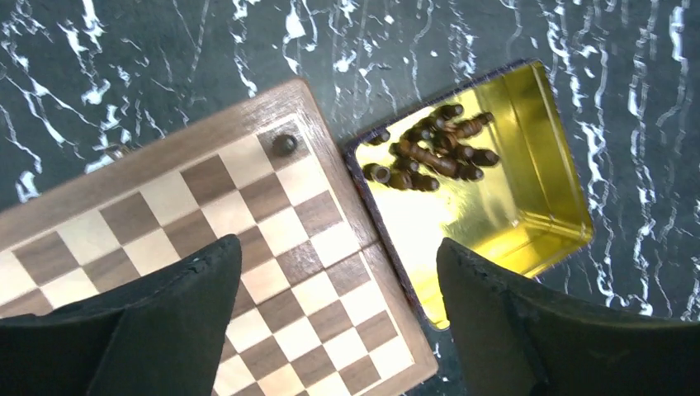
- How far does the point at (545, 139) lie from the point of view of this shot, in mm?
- 311 millimeters
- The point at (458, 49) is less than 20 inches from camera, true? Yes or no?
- yes
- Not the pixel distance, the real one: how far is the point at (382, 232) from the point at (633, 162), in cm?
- 30.3 centimeters
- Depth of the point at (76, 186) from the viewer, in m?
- 0.244 meters
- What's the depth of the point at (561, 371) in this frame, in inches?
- 2.5 inches
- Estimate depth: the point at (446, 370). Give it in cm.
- 36.1 centimeters
